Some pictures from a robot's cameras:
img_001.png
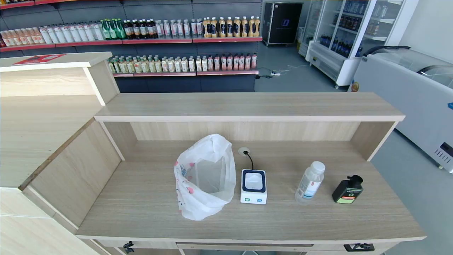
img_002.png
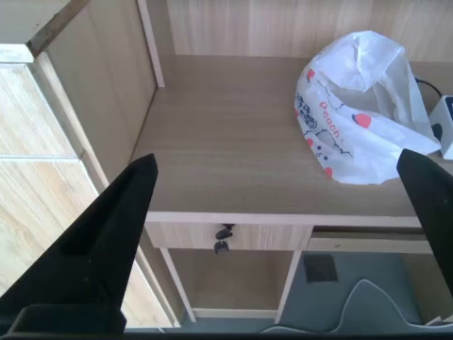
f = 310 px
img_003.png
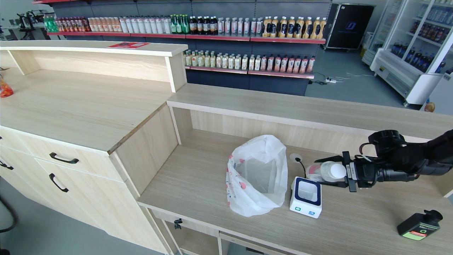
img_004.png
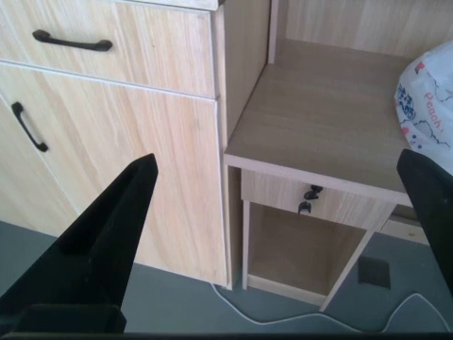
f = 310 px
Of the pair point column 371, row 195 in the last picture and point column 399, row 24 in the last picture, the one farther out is point column 399, row 24 in the last picture.
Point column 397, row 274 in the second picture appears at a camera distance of 1133 millimetres.
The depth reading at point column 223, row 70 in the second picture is 737 millimetres.
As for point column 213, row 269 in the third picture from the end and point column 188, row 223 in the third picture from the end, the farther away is point column 213, row 269 in the third picture from the end.
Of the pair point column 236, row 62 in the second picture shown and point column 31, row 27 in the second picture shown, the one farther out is point column 236, row 62 in the second picture shown.
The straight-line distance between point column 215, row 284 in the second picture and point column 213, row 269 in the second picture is 49 millimetres.
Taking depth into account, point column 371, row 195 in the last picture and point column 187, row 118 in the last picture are 343 millimetres apart.
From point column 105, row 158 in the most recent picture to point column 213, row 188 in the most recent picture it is 259 millimetres.
